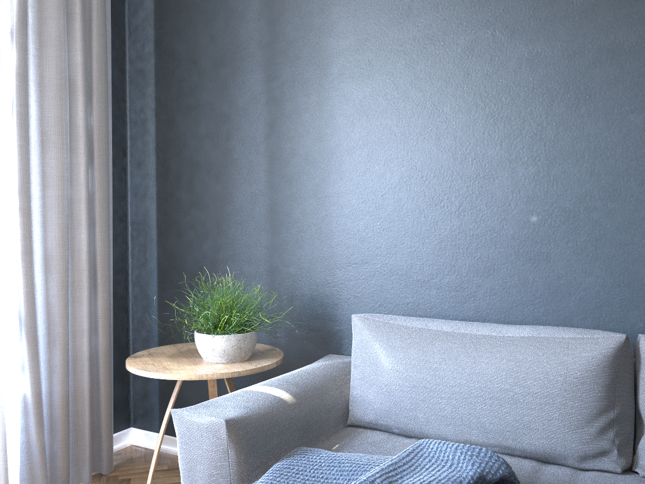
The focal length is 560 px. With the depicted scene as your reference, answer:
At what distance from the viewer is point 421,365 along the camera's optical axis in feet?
5.72

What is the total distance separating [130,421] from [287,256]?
1.30 meters

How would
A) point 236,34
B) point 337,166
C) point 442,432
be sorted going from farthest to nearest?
point 236,34
point 337,166
point 442,432

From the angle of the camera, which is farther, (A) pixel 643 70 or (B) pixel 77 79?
(B) pixel 77 79

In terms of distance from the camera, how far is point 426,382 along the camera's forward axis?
1.72 meters

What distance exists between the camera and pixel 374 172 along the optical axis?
7.27ft

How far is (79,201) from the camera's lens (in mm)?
2364

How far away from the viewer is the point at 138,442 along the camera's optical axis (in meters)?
2.86

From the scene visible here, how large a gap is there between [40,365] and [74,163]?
2.76 ft

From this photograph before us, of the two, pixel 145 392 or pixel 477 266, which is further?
pixel 145 392

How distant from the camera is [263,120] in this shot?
246cm

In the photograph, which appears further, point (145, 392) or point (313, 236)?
point (145, 392)

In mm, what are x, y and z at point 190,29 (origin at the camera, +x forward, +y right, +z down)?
(2645, -625, -1046)

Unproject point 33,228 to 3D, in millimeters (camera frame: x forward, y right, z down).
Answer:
(2177, -1128, -88)

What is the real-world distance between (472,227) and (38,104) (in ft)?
5.82

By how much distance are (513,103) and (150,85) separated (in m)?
1.76

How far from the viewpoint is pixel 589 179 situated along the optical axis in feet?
6.06

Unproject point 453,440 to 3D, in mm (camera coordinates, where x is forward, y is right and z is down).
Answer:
(1692, 398, 573)

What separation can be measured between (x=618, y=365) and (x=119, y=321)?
225 cm

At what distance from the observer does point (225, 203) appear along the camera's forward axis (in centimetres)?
257

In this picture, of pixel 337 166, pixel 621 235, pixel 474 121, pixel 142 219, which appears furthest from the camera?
pixel 142 219

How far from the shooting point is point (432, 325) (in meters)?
1.84

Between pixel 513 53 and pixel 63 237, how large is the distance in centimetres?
187
